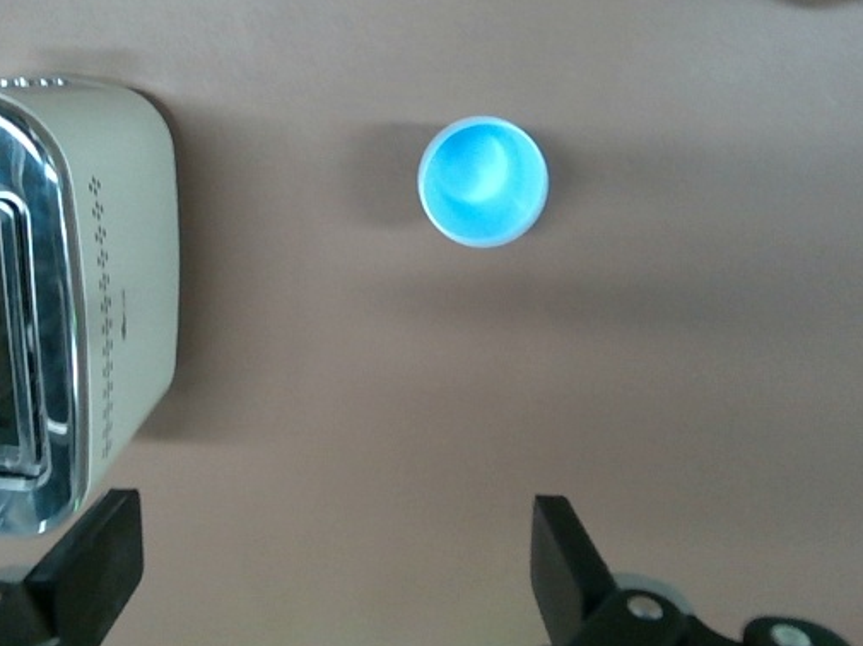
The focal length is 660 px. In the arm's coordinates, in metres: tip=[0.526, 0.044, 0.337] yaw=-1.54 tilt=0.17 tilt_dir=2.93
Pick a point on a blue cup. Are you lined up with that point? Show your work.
Blue cup: at (482, 166)
Going straight down, the gripper lands at: (384, 247)
Offset right in the image ≈ 0.071 m
Offset up in the image ≈ 0.061 m
Image right, in the arm's axes = (cos(yaw), sin(yaw)) = (cos(-1.54), sin(-1.54)) = (0.031, -1.000)
Image up, in the arm's axes = (-sin(yaw), cos(yaw)) = (1.000, 0.031)
Move = offset right * image right + offset up * image up = 0.071 * (0.031, -1.000) + 0.061 * (1.000, 0.031) = (0.063, -0.069) m
Goal = tip + move = (0.526, 0.044) + (0.063, -0.069) = (0.589, -0.025) m
Length of the move = sqrt(0.063^2 + (-0.069)^2) = 0.093 m
Lined up (within 0.02 m)? 0.093 >= 0.02, so no
